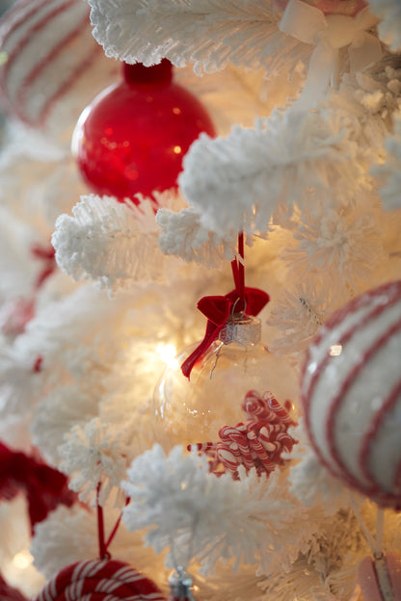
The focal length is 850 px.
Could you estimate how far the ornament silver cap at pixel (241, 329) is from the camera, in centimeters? 43.7 centimeters.
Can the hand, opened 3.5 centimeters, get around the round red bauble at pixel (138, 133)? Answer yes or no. No.
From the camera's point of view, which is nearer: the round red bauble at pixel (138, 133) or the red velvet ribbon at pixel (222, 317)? The red velvet ribbon.
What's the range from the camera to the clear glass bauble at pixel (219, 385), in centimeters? 43.7 centimeters.
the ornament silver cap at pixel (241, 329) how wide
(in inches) 0.9 inches.
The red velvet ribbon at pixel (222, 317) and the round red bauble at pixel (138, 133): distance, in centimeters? 14.6 centimeters.
